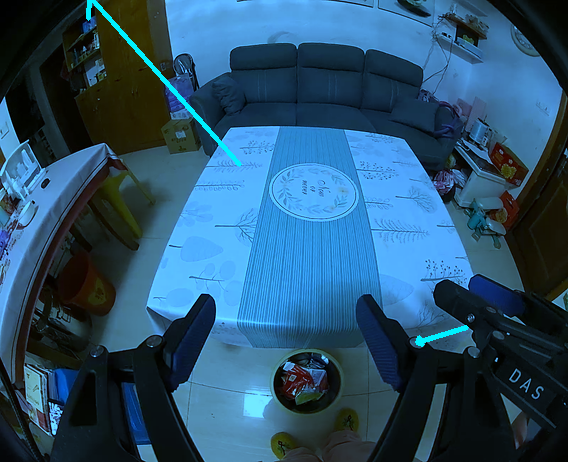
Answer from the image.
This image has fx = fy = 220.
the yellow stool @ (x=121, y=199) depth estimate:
107 cm.
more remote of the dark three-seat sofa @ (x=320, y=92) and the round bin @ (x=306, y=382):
The dark three-seat sofa.
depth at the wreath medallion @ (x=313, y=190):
49 cm.
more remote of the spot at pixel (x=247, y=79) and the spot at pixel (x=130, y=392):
The spot at pixel (x=247, y=79).
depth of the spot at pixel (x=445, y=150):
127 cm.
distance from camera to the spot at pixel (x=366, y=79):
142 cm.
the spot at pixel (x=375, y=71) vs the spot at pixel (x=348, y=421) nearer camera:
The spot at pixel (x=348, y=421).
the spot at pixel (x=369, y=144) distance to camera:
63 cm.
